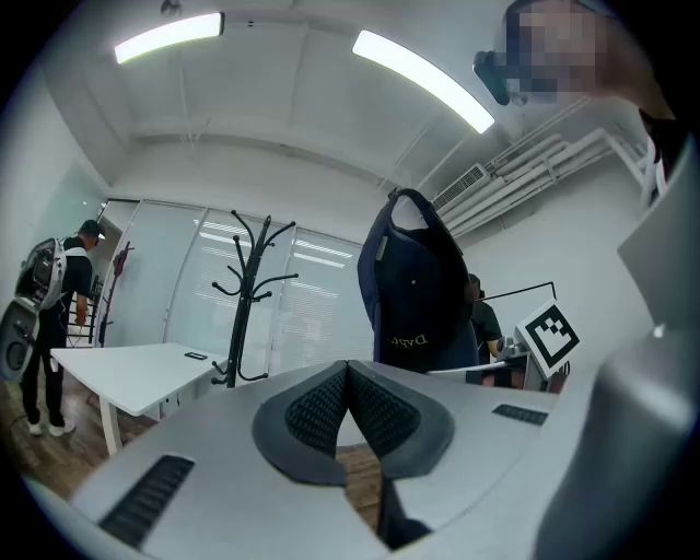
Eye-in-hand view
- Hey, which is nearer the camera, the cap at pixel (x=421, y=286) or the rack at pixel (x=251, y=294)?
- The cap.
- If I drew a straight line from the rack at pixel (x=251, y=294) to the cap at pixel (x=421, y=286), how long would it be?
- ~0.54 meters.
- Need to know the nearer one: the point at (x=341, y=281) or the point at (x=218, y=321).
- The point at (x=218, y=321).
